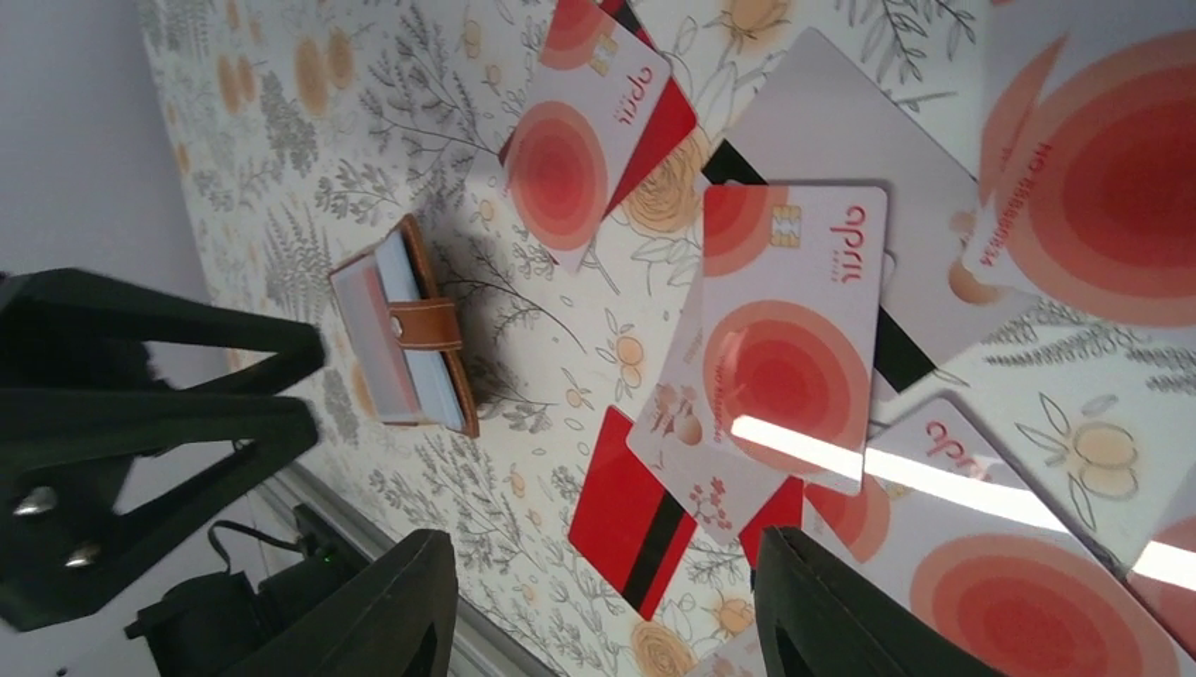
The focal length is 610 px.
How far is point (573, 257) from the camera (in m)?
0.231
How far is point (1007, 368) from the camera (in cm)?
14.0
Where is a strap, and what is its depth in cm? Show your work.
Pixel: (420, 318)
Opposite edges: (422, 299), (427, 348)
Span in the image = √((427 - 422)² + (348 - 299)²) = 49 px
Real span ≈ 2.1 cm
Depth = focal length · real span / span in the image = 610 · 2.1 / 49 = 26.1 cm
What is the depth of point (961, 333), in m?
0.145
